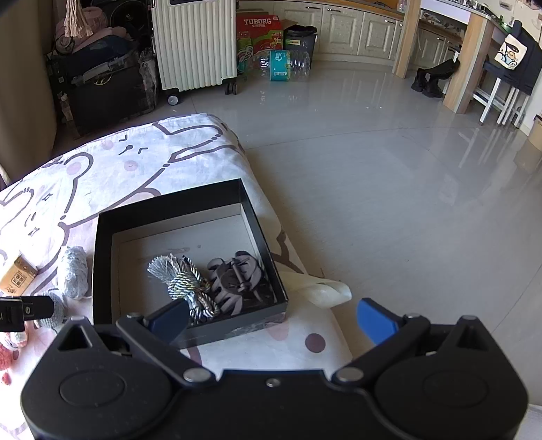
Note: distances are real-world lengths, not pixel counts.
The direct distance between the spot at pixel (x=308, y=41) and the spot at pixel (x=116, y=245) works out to 146.0 centimetres.
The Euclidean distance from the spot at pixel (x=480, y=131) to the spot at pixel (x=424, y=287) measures 132.9 centimetres.
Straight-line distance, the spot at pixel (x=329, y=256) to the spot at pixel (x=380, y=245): 13.1 centimetres.
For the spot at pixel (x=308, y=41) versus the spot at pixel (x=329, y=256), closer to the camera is the spot at pixel (x=329, y=256).
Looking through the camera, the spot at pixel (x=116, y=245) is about 31.8 centimetres away.
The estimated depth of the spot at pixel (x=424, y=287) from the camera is 48.9 centimetres.
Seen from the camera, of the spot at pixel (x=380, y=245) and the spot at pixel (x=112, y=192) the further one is the spot at pixel (x=380, y=245).
